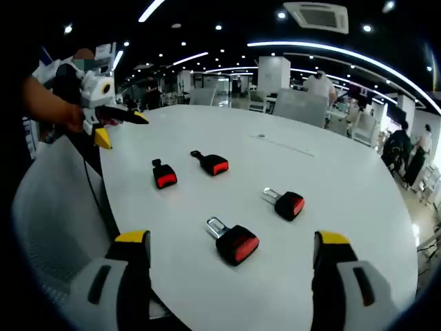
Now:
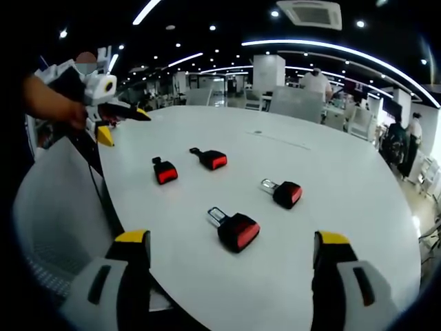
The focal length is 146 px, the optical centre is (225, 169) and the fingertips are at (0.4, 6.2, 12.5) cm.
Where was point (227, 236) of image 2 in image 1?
[225, 249]
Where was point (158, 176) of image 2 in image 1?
[157, 180]
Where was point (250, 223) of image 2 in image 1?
[249, 236]
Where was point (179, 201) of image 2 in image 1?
[178, 208]
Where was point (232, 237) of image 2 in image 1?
[230, 250]
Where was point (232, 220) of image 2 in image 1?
[231, 232]
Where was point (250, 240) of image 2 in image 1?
[249, 254]
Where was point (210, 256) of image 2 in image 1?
[207, 268]
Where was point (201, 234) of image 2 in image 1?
[200, 244]
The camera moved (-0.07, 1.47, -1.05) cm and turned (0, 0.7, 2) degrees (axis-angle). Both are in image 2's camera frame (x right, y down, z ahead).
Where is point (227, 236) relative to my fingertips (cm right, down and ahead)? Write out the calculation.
In image 1: (225, 249)
Lens distortion: too large to triangulate
Estimated depth: about 18.2 cm
Right of the camera: about 0.3 cm
Down from the camera: about 9.1 cm
Offset = (right, down, depth) - fingertips = (0.3, 9.1, 18.2) - (0.4, 6.2, 12.5) = (-0.1, 2.9, 5.7) cm
If I closed now, would that point be between the fingertips? no
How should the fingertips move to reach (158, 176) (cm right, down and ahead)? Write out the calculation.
In image 1: (157, 180)
Lens distortion: small
With the camera's turn undone = (157, 180) rotated by (0, -0.7, -2) degrees = (155, 182)
Disparity in y = 182 - 176 = 6 px, too small to triangulate
Estimated depth: about 30.5 cm
Right of the camera: about -15.1 cm
Down from the camera: about 1.6 cm
Offset = (right, down, depth) - fingertips = (-15.1, 1.6, 30.5) - (0.4, 6.2, 12.5) = (-15.5, -4.6, 18.0) cm
If I closed now, would that point be between the fingertips? no
